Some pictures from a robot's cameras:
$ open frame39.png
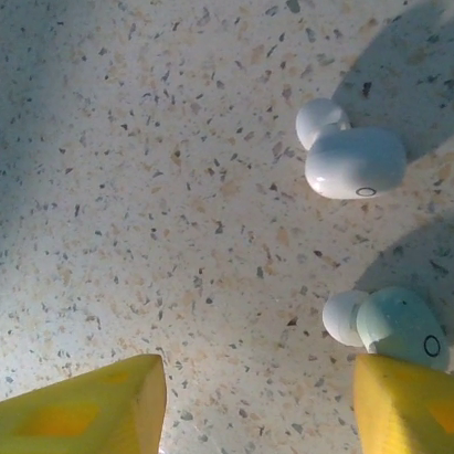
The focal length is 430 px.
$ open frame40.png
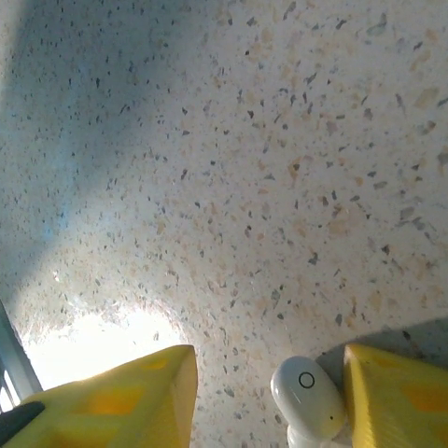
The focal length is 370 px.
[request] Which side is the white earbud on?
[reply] Right
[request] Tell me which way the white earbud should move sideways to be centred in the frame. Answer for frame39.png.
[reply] Left
